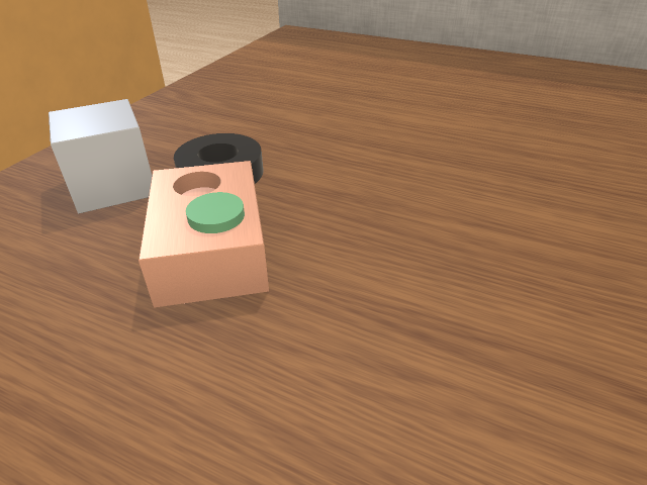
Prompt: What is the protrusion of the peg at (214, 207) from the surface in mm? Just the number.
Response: 6

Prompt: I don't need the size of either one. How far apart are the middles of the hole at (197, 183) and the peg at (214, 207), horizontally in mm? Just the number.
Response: 42

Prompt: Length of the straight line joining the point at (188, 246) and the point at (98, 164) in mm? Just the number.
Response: 126

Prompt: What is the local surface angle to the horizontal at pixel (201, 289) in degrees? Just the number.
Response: 90

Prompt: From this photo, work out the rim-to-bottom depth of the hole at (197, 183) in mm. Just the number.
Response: 13

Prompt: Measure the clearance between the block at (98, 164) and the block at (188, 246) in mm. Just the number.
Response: 27

